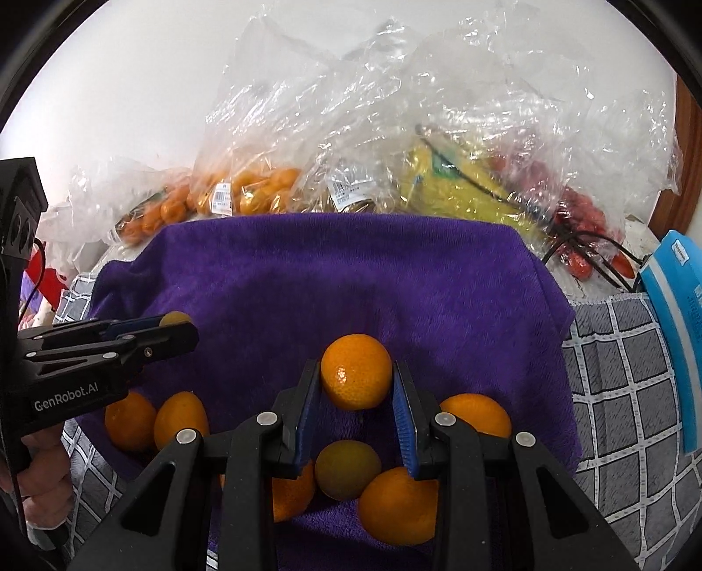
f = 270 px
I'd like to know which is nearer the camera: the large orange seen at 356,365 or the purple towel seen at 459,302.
The large orange

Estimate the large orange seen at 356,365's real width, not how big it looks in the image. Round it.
3 centimetres

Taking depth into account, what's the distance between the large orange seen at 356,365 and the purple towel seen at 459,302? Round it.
8 centimetres

